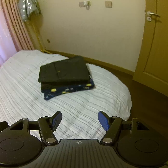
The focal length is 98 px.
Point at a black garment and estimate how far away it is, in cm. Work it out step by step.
Location: (63, 71)
Opposite edges: (39, 73), (87, 68)
Size in pixels = √((87 - 39)² + (73 - 68)²) = 48 px
Real size ≈ 30.1 cm
Depth = focal length · real size / size in pixels = 98 · 30.1 / 48 = 61.5 cm
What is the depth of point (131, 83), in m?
1.36
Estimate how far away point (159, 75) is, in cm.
102.3
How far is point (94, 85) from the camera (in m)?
0.57
